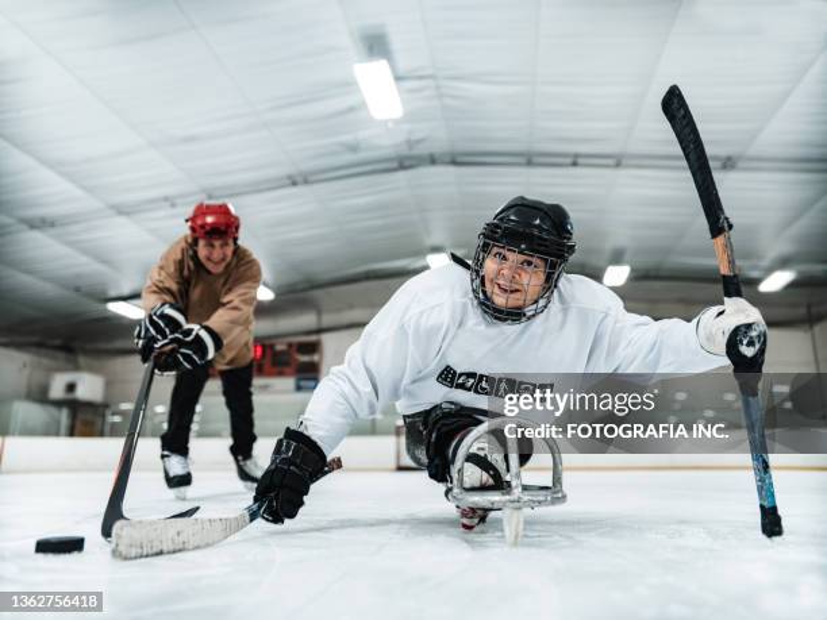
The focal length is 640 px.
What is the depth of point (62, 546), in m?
1.239
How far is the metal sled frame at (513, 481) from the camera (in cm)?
124.4
